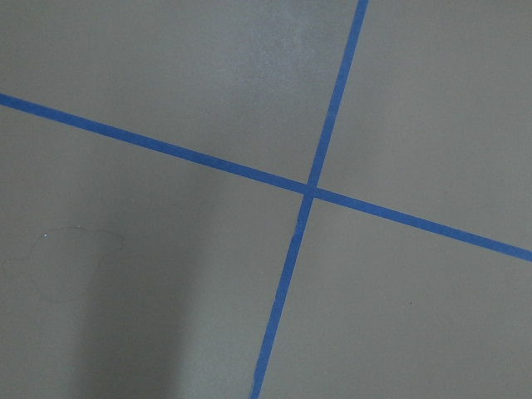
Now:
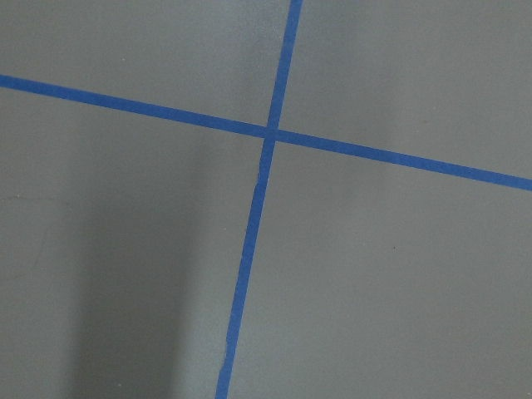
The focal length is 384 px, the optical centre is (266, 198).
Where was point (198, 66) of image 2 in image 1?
[251, 126]
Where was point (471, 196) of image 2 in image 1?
[481, 262]
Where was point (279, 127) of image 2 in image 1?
[318, 186]
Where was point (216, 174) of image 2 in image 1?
[258, 222]
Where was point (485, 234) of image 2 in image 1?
[491, 298]
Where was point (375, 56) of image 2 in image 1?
[406, 131]
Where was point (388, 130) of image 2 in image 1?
[413, 197]
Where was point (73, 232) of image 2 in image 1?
[124, 264]
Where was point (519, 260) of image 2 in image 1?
[519, 323]
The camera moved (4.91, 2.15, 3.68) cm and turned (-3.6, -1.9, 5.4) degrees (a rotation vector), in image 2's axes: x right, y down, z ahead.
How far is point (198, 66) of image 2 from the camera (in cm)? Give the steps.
In image 1: (251, 126)
Lens distortion: small
Without the rotation = (251, 126) rotated by (3.6, 1.9, -5.4) degrees = (256, 102)
Parallax in x = 256 - 198 = 58 px
Pixels from centre = 256 - 266 = -10 px
Depth = (focal length · move right - pixels from centre · move ahead) / parallax = (384 · 4.91 - (-10) · 3.68) / 58 = (1885.44 - (-36.8)) / 58 = 1922.24 / 58 = 33.1 cm
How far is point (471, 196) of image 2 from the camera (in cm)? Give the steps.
In image 1: (481, 262)
Lens distortion: small
Without the rotation = (481, 262) rotated by (3.6, 1.9, -5.4) degrees = (501, 217)
Parallax in x = 501 - 471 = 30 px
Pixels from centre = 501 - 266 = 235 px
Depth = (focal length · move right - pixels from centre · move ahead) / parallax = (384 · 4.91 - 235 · 3.68) / 30 = (1885.44 - 864.8) / 30 = 1020.64 / 30 = 34.0 cm
